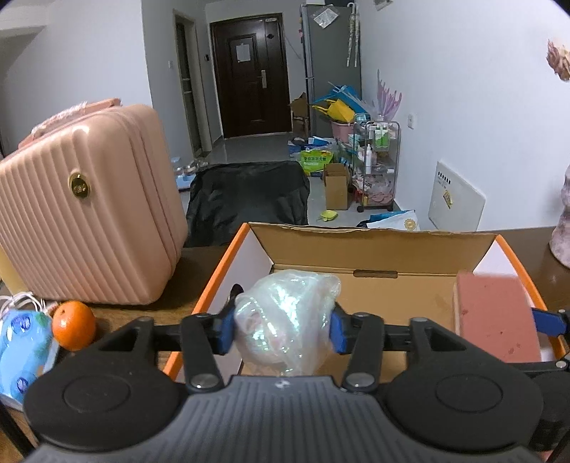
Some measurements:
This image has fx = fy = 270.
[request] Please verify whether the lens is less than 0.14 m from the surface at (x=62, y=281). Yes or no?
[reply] No.
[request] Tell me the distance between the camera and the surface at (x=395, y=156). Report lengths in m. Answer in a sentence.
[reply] In this image, the depth of the surface at (x=395, y=156) is roughly 1.69 m.
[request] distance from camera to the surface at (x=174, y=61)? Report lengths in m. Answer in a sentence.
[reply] In camera coordinates, the surface at (x=174, y=61) has a depth of 2.34 m.
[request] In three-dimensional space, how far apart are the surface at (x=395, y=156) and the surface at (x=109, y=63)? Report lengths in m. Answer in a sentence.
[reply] The 3D distance between the surface at (x=395, y=156) and the surface at (x=109, y=63) comes to 2.65 m.
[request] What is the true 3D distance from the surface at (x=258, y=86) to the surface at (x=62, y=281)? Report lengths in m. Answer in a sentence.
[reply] From the surface at (x=258, y=86) to the surface at (x=62, y=281) it is 4.40 m.
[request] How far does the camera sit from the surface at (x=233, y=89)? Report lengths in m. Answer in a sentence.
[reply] The camera is separated from the surface at (x=233, y=89) by 3.87 m.
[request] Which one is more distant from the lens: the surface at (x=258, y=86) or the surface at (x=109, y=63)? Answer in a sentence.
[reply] Depth comparison of the surface at (x=258, y=86) and the surface at (x=109, y=63): the farther is the surface at (x=258, y=86).
